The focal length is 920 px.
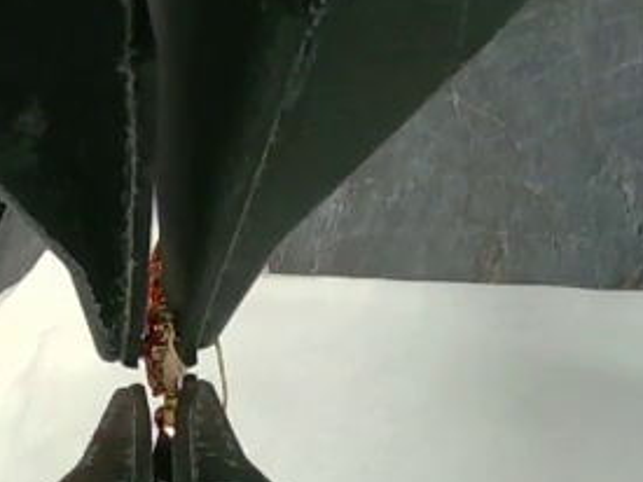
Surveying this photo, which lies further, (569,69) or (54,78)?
(569,69)

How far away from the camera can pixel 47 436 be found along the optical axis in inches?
13.97

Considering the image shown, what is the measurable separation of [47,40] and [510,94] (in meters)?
0.24

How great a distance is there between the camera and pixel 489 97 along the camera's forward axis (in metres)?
0.30

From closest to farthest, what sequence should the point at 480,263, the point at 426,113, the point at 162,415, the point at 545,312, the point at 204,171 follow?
the point at 204,171 → the point at 162,415 → the point at 545,312 → the point at 480,263 → the point at 426,113

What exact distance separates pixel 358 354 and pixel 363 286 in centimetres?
2.2

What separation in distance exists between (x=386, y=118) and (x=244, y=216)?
0.02 meters

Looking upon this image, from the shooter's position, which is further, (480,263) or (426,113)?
(426,113)

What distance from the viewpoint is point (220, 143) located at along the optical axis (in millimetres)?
101

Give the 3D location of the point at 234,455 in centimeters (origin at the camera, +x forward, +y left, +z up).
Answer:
(11.1, 1.1, -2.6)

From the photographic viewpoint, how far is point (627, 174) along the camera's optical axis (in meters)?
0.26

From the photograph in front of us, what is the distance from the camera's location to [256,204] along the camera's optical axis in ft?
0.34

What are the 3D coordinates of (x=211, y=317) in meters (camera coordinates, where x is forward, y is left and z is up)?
(0.124, 0.015, -0.010)

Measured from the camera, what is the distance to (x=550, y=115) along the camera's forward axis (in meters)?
0.28

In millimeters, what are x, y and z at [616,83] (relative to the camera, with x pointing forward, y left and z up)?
(272, -81, 44)

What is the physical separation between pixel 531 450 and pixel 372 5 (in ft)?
0.59

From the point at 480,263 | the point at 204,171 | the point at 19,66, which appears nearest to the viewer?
the point at 19,66

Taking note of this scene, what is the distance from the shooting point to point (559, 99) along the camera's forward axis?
0.28 metres

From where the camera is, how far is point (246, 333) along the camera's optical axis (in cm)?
31.4

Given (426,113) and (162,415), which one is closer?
(162,415)

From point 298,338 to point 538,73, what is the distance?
109 mm

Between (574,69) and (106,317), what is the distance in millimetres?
205

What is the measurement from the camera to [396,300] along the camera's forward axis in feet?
0.93
